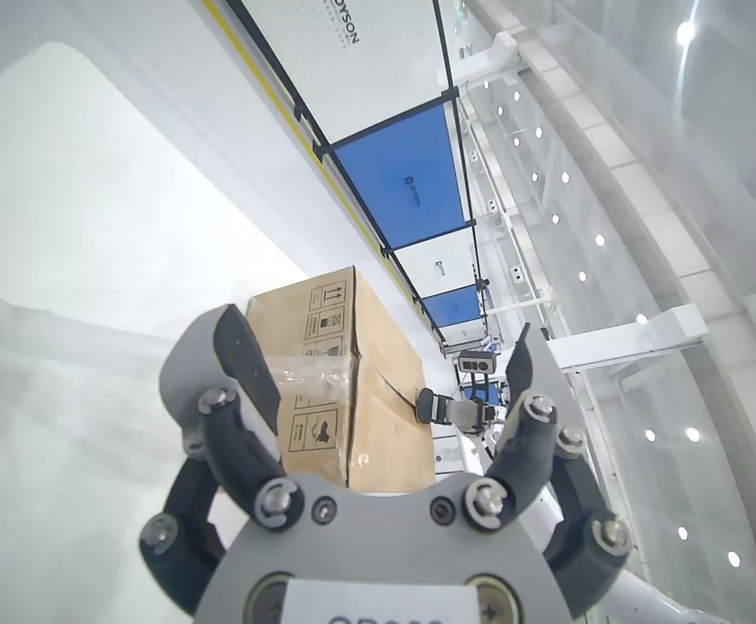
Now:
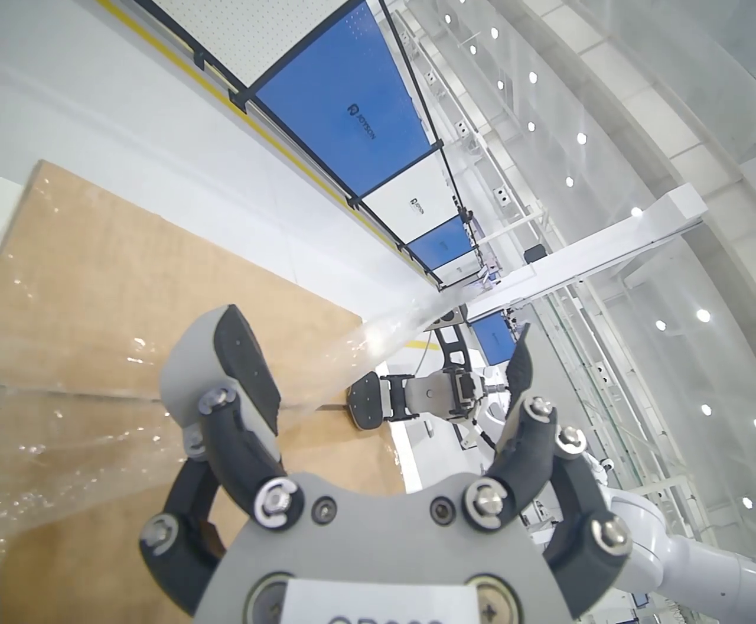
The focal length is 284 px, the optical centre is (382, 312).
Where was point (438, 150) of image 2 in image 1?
[470, 227]
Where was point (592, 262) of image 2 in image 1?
[591, 355]
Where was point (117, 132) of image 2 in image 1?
[229, 161]
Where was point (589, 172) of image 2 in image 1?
[602, 272]
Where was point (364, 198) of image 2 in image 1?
[395, 251]
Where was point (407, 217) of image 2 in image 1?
[429, 275]
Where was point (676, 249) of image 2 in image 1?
[674, 362]
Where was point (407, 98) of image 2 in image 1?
[454, 175]
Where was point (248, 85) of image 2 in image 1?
[330, 142]
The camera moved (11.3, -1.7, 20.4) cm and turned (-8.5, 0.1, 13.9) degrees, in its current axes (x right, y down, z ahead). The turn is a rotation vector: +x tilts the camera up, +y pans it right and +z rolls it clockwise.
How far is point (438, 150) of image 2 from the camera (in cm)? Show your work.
Match in image 1: (470, 227)
Lens distortion: small
Corrected for the turn = (470, 227) rotated by (8.5, -0.1, -13.9) degrees = (445, 159)
Disparity in y = 159 − 150 = 9 px, too small to triangulate
Depth by eye ≈ 268.6 cm
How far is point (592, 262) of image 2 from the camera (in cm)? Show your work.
Match in image 1: (591, 355)
Lens distortion: small
Corrected for the turn = (591, 355) rotated by (8.5, -0.1, -13.9) degrees = (590, 262)
Disparity in x = 590 − 592 = -2 px, too small to triangulate
Depth by eye ≈ 426.4 cm
